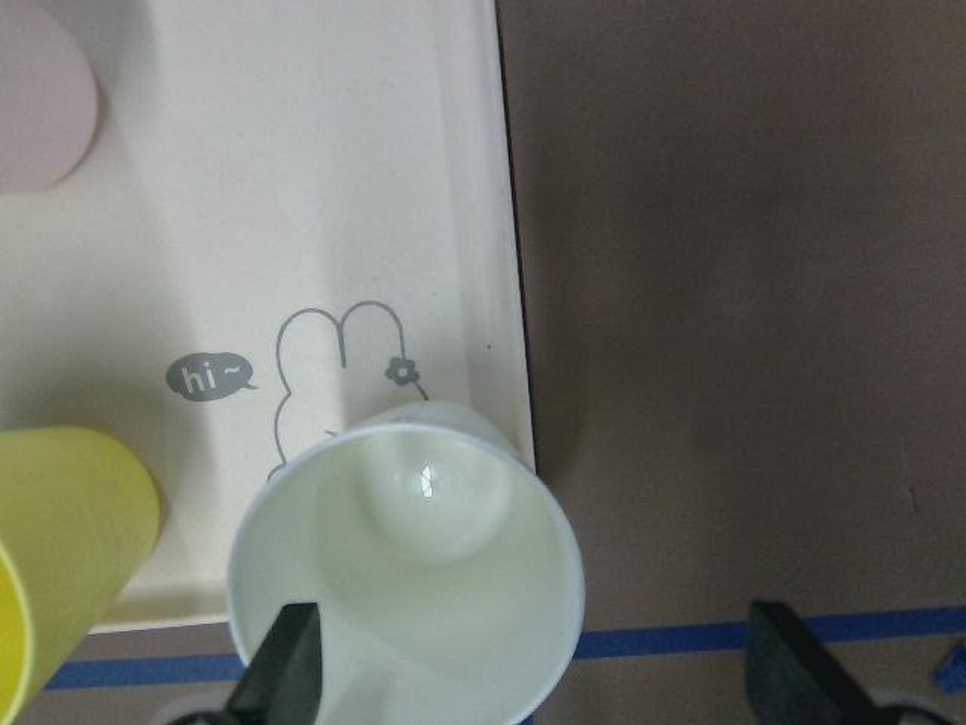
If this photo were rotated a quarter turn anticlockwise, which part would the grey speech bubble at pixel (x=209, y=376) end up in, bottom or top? bottom
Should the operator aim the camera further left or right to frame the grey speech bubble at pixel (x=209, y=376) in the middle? left
